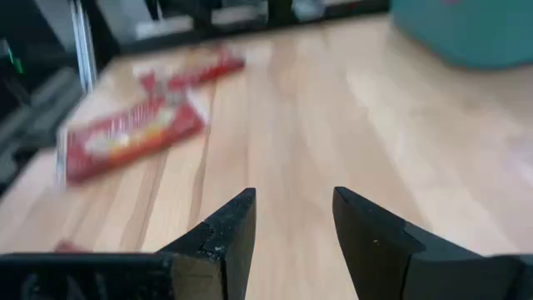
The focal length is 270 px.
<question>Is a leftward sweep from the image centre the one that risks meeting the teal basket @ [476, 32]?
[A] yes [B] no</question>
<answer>B</answer>
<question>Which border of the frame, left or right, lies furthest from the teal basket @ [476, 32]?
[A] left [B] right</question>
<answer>A</answer>
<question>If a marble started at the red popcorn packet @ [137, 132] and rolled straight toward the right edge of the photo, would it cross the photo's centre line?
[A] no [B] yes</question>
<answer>B</answer>
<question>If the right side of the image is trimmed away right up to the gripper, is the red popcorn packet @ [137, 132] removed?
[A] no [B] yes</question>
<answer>A</answer>
